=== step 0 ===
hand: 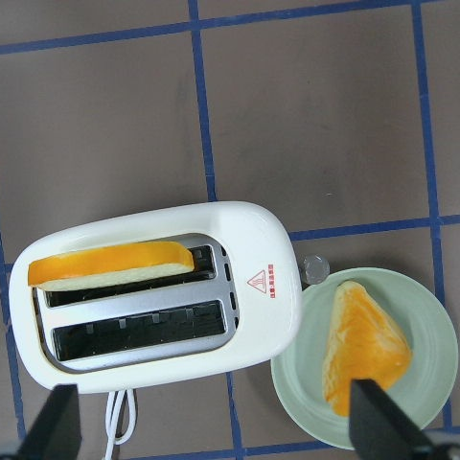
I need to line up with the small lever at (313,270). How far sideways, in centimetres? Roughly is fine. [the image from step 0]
right by 9
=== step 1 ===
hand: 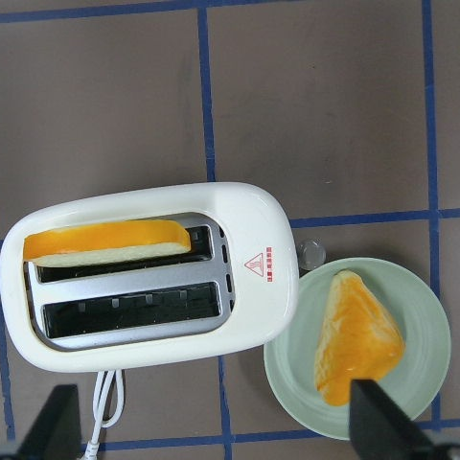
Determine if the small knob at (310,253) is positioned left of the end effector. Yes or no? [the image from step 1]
no
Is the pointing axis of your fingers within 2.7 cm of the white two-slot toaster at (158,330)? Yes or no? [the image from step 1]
no
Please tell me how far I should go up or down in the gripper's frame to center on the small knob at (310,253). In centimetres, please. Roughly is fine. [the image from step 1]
up by 2
